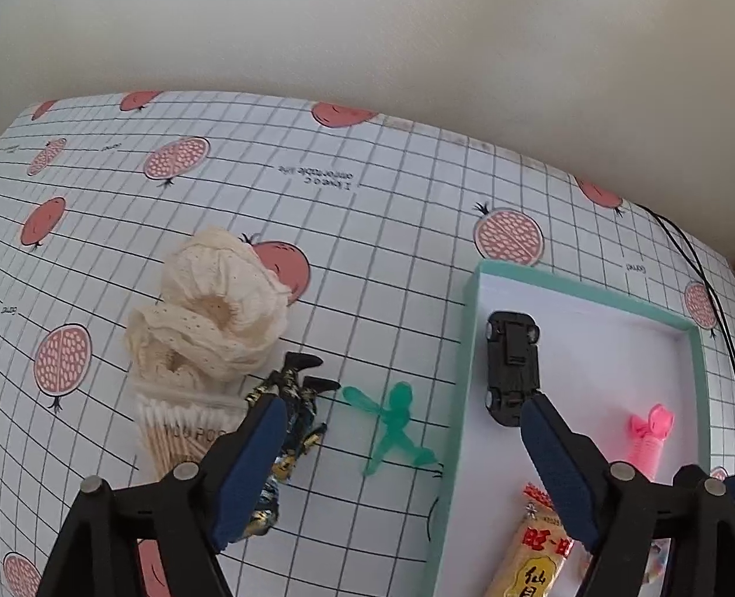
(1) Please report the distance between the lens and point x=506, y=468. Answer in millimetres.
Solution: It's roughly 190 millimetres from the lens.
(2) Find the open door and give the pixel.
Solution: I can't spot any open door.
(3) Locate a yellow rice-cracker packet with one point.
Solution: x=519, y=573
(4) Find a black toy car. Give the pixel, then the depth in millimetres.
Solution: x=511, y=363, 199 millimetres
